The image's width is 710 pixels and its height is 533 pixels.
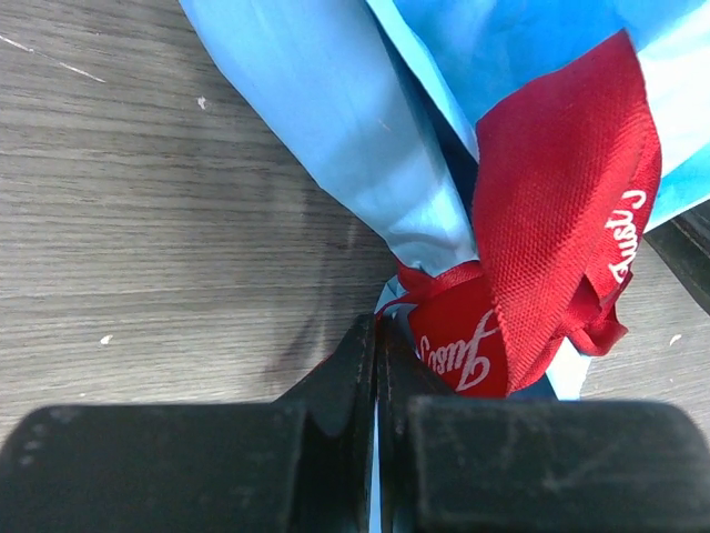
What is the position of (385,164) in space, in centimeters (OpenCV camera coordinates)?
(0.6, -2.1, 9.9)

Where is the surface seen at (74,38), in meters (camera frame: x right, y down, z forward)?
(-0.065, -0.053, 0.115)

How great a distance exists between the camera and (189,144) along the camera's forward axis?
133 millimetres

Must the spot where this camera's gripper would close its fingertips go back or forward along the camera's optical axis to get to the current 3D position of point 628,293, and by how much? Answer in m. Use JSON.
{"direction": "forward", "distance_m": 0.102}

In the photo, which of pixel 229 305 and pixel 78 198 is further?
pixel 229 305

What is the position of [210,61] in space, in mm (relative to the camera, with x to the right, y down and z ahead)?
(-38, -54, 128)

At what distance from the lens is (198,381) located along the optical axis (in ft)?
0.525

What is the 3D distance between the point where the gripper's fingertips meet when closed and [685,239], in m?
0.163

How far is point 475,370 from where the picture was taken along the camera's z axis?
98 millimetres

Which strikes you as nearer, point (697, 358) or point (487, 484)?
point (487, 484)

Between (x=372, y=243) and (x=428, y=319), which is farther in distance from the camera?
(x=372, y=243)

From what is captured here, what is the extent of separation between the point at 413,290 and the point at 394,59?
0.058 meters

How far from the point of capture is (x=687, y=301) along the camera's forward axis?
0.284 meters

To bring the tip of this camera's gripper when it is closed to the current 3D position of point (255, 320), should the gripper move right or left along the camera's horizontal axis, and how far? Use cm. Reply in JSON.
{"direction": "left", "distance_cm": 3.8}

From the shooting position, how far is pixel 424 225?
0.343 ft

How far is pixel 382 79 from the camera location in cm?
8.9

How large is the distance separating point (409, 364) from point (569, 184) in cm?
4.9

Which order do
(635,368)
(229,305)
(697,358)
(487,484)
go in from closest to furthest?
(487,484)
(229,305)
(635,368)
(697,358)

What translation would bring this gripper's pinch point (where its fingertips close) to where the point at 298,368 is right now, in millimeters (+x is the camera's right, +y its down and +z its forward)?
(-26, 18, 26)

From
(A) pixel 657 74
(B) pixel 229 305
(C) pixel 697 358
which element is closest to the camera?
(A) pixel 657 74

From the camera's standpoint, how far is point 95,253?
13.3 cm

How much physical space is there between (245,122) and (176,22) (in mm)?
29

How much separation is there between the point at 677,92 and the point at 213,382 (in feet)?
0.496

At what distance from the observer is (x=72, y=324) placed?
0.137m

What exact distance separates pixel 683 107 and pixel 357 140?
68 millimetres

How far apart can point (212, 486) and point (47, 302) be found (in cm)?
12.5

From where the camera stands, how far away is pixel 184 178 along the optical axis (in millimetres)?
136
